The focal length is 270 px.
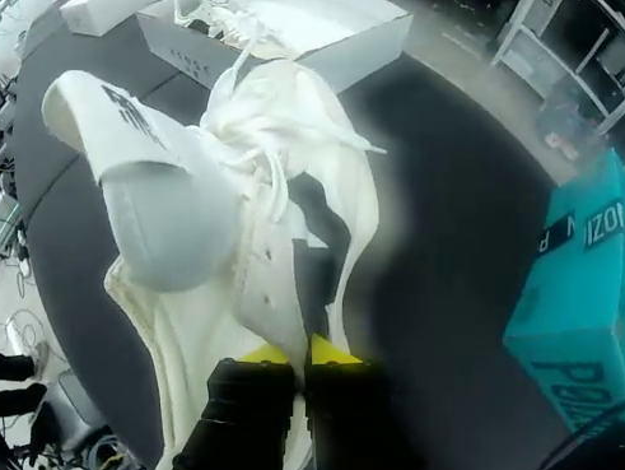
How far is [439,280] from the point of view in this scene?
0.261 metres

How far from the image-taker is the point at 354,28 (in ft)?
1.265

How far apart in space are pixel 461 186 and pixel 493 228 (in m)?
0.068

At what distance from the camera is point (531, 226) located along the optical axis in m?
0.293

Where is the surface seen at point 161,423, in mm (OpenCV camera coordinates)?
(-153, 194, 192)

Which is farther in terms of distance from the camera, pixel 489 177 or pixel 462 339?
pixel 489 177

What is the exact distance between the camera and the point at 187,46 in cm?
26.5

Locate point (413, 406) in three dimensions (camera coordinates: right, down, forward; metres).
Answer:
(0.103, 0.173, 0.217)

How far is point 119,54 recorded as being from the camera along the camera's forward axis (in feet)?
1.218

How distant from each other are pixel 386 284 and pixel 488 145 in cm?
28.0

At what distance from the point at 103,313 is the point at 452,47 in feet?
8.824

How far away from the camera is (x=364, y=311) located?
0.809 ft

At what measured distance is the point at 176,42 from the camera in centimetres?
27.5

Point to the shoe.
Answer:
[224, 220]

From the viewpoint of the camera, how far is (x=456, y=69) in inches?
61.59

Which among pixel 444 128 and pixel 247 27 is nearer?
pixel 247 27

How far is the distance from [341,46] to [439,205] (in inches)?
8.47

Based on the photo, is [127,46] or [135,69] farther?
[127,46]
